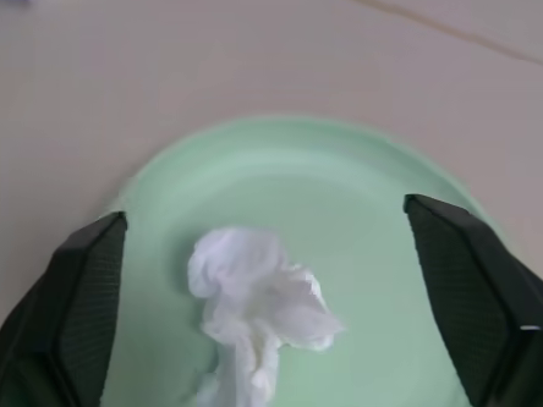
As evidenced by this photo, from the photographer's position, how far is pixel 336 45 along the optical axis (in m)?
0.345

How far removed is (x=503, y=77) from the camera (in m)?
0.335

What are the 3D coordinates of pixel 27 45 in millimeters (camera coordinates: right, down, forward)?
(-153, -100, 288)

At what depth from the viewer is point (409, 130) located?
11.61 inches

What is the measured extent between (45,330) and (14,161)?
19.5cm

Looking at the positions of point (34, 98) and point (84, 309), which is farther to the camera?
point (34, 98)

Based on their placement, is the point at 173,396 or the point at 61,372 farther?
the point at 173,396

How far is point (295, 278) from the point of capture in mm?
214

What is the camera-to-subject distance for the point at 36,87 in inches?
10.66

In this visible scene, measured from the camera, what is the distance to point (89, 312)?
0.092 metres

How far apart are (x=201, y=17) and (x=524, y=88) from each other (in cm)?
22.5

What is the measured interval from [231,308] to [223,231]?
36 millimetres

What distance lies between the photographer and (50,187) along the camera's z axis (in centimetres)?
23.7

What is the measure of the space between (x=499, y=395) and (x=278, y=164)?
0.587 feet

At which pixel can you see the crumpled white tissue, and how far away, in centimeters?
(256, 313), 20.8 centimeters

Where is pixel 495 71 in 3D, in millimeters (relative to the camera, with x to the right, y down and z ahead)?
(152, -90, 338)

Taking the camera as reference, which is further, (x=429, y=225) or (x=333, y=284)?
(x=333, y=284)

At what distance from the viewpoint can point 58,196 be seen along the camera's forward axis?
0.773 ft
